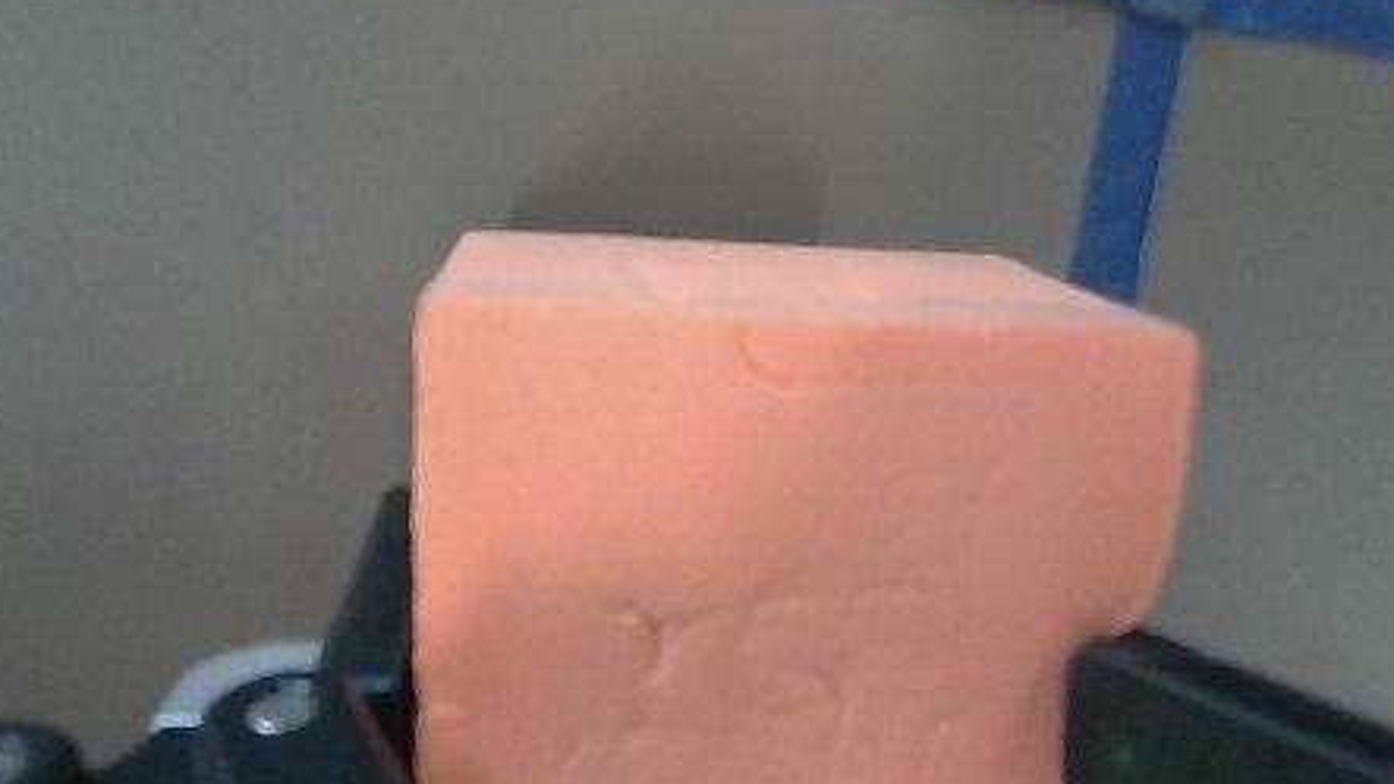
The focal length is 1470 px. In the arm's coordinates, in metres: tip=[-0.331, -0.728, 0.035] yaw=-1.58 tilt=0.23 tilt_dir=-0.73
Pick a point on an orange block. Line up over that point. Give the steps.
Orange block: pixel (781, 524)
Going straight down, the gripper lands at: (763, 563)
Offset right in the image: about -0.005 m
Offset up in the image: about 0.014 m
Image right, in the arm's axes = (cos(yaw), sin(yaw)) = (cos(-1.58), sin(-1.58)) = (-0.009, -1.000)
Image up, in the arm's axes = (-sin(yaw), cos(yaw)) = (1.000, -0.009)
Move = offset right * image right + offset up * image up = -0.005 * (-0.009, -1.000) + 0.014 * (1.000, -0.009) = (0.014, 0.005) m
Target = tip + move = (-0.331, -0.728) + (0.014, 0.005) = (-0.317, -0.723) m
Distance to move = sqrt(0.014^2 + 0.005^2) = 0.015 m
Lined up already (within 0.02 m)? 0.015 < 0.02, so yes
